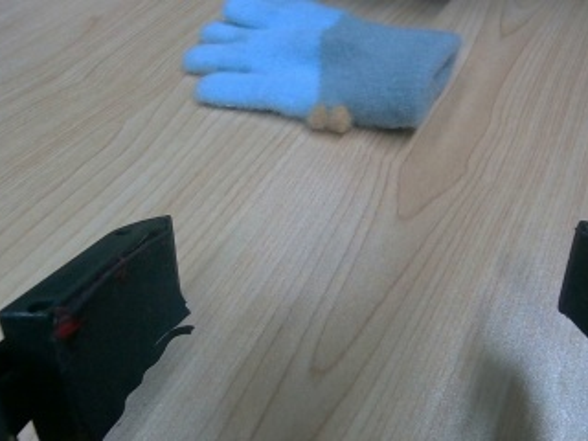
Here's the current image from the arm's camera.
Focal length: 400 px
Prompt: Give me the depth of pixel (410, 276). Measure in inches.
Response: Maybe 4.8 in.

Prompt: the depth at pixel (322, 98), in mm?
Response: About 165 mm.

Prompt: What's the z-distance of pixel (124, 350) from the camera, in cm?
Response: Maybe 7.1 cm.

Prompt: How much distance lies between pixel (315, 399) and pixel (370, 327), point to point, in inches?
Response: Around 1.0 in, point to point.

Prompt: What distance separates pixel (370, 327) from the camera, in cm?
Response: Close to 11.5 cm.

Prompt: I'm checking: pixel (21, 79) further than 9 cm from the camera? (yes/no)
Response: Yes.

